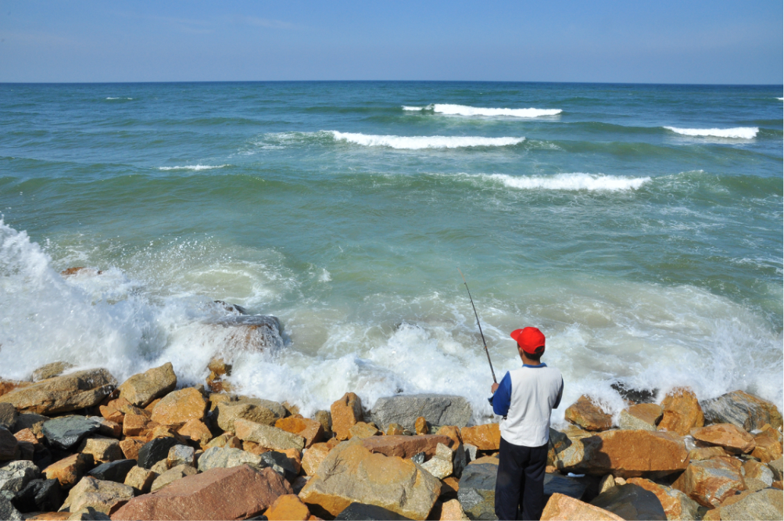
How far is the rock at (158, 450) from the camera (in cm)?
455.1
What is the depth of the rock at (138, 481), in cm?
416.8
